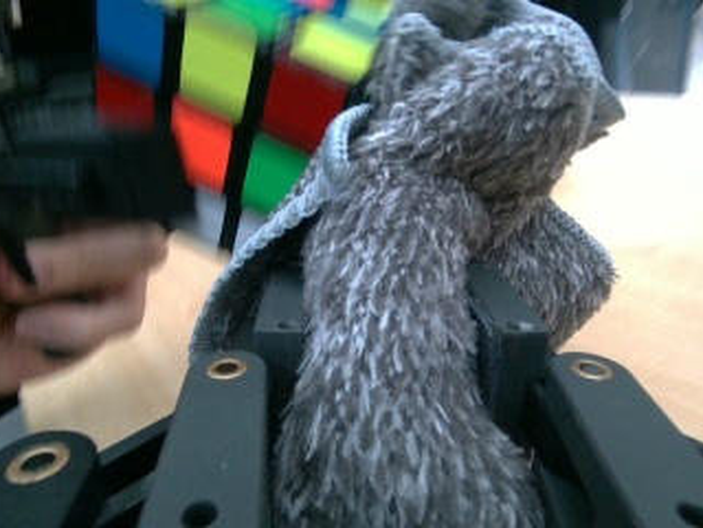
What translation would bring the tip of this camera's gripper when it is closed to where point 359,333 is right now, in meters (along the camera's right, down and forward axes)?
(-0.005, 0.004, -0.043)

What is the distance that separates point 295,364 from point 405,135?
4.3cm

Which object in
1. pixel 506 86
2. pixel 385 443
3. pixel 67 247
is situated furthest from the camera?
pixel 67 247

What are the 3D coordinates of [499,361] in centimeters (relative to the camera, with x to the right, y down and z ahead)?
(2.2, 1.5, 7.2)

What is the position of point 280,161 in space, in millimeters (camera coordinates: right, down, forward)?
(-14, -21, 96)

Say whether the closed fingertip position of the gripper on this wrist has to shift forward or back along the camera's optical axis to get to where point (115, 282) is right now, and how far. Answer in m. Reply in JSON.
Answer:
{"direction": "forward", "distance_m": 0.075}

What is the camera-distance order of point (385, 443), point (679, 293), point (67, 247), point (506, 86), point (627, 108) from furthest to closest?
point (627, 108) > point (679, 293) > point (67, 247) > point (506, 86) > point (385, 443)

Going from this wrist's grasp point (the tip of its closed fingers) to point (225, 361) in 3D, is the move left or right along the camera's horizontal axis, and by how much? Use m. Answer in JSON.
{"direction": "left", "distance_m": 0.025}

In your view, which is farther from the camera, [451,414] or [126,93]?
[126,93]

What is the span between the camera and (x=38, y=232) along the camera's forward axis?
0.168 metres

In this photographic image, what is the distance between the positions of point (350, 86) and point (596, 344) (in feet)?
0.707

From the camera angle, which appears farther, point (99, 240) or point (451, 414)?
point (99, 240)

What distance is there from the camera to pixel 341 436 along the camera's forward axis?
63 mm

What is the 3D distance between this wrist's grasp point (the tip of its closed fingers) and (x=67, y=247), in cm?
12.4

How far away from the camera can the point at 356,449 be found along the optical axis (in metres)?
0.062

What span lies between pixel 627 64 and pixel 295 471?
5.702ft

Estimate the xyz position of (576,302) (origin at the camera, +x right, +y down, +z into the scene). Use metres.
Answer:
(0.052, 0.009, 0.110)

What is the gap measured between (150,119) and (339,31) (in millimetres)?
42

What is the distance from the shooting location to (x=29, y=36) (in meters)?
0.168

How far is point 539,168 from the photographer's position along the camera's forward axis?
0.087 metres

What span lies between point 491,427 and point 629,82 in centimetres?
179.8

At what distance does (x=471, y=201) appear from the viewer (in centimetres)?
8.7

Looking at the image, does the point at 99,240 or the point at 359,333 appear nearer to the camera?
the point at 359,333

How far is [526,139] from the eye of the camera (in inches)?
3.27

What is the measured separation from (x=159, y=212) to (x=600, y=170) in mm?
379

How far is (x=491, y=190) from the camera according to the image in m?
0.089

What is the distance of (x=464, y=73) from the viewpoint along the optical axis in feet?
0.276
